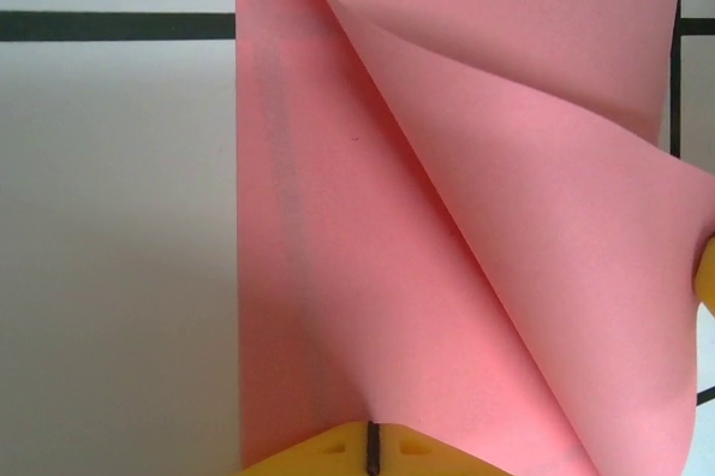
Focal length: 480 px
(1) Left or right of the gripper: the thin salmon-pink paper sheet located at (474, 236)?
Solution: right
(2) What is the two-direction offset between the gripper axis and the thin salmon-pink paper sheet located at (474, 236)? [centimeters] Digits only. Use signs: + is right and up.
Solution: 1.8, 3.9
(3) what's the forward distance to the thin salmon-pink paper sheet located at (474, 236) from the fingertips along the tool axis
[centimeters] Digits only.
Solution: 1.3
